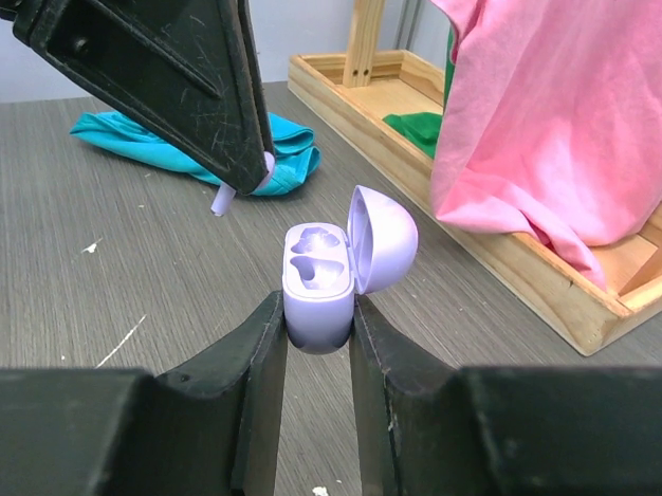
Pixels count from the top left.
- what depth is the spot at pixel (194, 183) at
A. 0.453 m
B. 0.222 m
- A
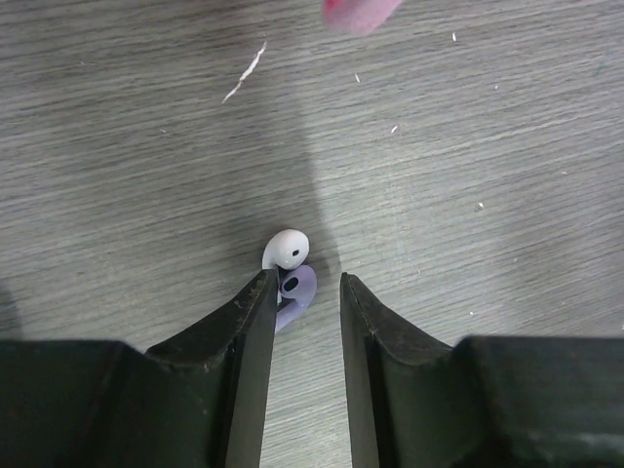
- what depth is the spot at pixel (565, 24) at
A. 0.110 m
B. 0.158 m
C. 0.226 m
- B
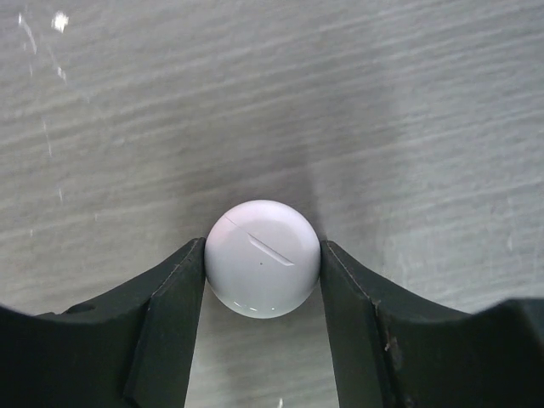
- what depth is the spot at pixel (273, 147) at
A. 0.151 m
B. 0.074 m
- A
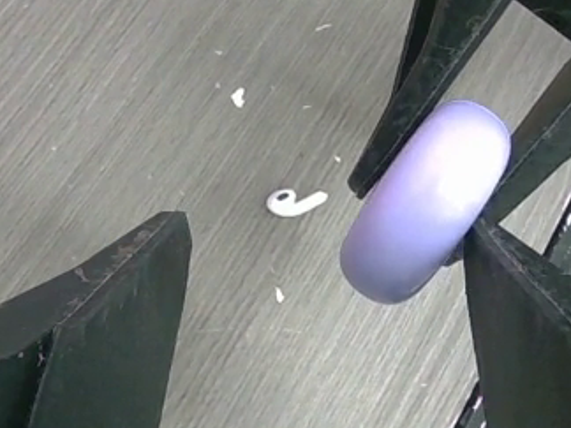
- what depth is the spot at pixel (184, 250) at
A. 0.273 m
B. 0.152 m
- B
